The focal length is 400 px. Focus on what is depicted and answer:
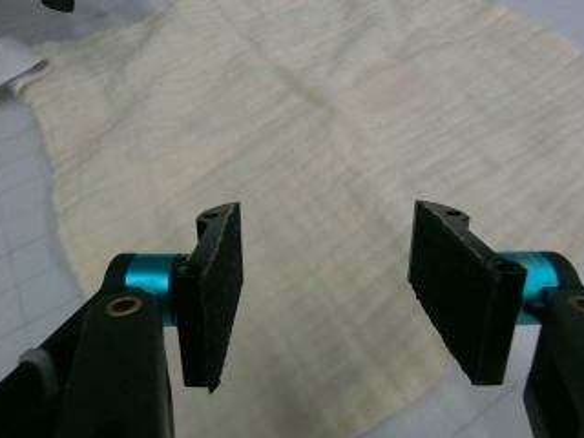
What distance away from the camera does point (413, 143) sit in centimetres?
19.4

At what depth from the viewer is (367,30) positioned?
0.243 metres

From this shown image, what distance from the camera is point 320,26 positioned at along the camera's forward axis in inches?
9.79

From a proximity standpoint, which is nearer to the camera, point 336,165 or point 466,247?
point 466,247

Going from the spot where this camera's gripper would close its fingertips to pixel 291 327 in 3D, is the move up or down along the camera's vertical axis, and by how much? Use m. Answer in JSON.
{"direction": "down", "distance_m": 0.032}

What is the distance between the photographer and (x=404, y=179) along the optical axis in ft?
0.597

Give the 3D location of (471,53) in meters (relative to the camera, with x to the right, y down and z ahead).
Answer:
(0.104, -0.095, 0.229)

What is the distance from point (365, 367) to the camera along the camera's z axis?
0.452 feet

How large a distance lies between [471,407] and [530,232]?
77mm

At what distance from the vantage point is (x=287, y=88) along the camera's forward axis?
220 mm

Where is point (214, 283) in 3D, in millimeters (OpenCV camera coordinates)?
(-15, 13, 78)

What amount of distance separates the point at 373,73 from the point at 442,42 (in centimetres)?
5.1

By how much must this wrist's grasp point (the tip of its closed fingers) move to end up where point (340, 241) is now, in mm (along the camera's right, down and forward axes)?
(13, 1, 53)

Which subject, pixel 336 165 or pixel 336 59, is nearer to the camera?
pixel 336 165

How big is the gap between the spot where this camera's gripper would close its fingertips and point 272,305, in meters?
0.048

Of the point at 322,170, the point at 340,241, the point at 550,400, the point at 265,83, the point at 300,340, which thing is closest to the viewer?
the point at 550,400

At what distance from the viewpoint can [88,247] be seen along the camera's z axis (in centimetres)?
17.0

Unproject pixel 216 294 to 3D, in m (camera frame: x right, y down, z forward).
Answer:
(-0.015, 0.015, 0.079)

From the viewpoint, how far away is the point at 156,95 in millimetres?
223

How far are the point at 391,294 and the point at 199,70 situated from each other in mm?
170

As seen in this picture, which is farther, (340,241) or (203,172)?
(203,172)

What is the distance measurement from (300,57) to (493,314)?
7.93 inches

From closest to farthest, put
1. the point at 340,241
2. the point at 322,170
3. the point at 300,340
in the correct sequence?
the point at 300,340 → the point at 340,241 → the point at 322,170

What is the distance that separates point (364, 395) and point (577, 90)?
0.193m

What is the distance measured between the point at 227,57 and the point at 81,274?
15.1 cm

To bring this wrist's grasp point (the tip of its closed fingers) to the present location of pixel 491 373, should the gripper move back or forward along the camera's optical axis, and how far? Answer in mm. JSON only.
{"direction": "back", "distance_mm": 42}

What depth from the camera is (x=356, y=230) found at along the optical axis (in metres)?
0.169
